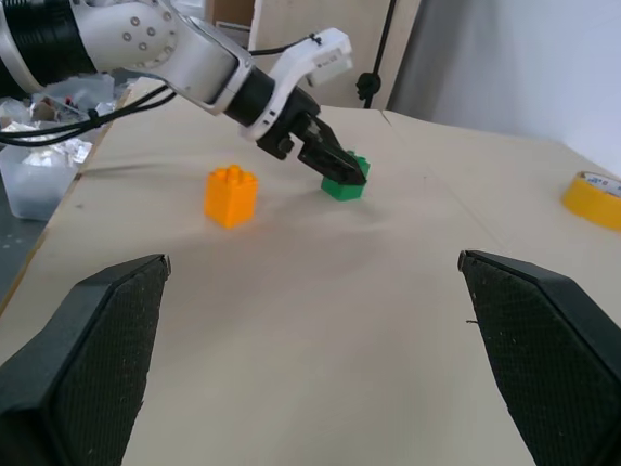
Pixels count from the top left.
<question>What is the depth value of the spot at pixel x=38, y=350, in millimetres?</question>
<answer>Approx. 60 millimetres.</answer>
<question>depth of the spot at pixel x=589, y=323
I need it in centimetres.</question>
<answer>Approx. 6.8 centimetres.</answer>
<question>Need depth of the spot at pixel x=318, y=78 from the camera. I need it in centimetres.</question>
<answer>Approx. 37.5 centimetres.</answer>
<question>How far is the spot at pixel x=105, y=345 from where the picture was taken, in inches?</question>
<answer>Approx. 2.7 inches.</answer>
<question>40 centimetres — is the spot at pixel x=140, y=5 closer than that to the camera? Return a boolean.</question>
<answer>True</answer>
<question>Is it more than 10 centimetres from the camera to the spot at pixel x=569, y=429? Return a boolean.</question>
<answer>False</answer>
